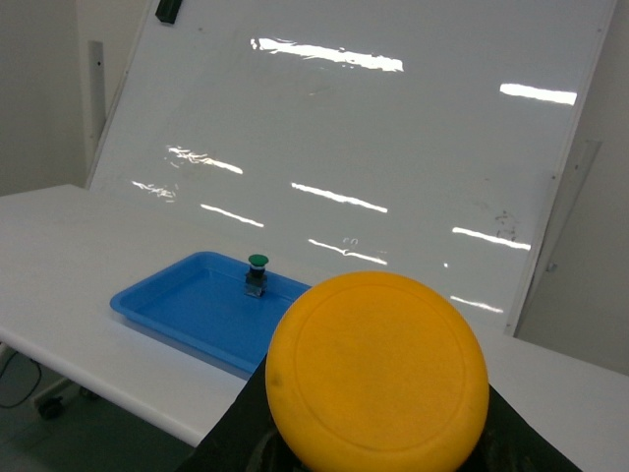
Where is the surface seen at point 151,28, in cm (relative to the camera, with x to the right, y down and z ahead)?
(-48.8, -61.3, 112.3)

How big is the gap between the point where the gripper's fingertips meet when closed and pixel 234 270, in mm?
715

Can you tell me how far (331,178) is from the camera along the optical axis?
0.927m

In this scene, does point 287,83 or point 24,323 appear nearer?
point 24,323

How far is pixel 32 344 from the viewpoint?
544 millimetres

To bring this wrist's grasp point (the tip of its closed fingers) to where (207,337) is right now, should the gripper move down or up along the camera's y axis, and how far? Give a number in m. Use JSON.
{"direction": "down", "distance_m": 0.127}

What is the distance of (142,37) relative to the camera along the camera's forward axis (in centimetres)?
112.9

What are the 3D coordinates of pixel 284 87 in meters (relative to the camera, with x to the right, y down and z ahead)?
(-0.093, -0.388, 0.986)

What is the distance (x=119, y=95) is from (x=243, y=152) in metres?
0.450

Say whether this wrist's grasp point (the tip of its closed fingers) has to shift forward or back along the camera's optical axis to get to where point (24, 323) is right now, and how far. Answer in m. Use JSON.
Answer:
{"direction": "forward", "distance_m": 0.479}

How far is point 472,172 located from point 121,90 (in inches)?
38.92

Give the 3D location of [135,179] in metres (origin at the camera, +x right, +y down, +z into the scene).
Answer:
(-0.518, -0.172, 1.087)

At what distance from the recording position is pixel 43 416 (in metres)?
1.227

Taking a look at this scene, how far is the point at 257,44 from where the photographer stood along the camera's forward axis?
3.346 ft

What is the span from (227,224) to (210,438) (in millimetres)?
961

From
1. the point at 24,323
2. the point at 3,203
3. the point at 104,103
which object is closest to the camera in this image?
the point at 24,323

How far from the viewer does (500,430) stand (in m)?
0.066

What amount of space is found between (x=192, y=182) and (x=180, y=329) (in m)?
0.528

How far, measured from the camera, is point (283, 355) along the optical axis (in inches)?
2.58

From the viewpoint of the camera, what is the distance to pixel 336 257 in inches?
35.77

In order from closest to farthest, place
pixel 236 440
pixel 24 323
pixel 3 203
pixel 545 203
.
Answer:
pixel 236 440, pixel 24 323, pixel 545 203, pixel 3 203

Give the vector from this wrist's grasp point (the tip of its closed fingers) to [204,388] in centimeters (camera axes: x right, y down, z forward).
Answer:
(-16.4, 17.4, 41.8)

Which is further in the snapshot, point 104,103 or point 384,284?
point 104,103

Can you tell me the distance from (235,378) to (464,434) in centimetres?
52.7

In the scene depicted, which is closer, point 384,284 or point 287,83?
point 384,284

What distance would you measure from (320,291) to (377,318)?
0.038 ft

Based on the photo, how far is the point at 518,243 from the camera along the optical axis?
81.2cm
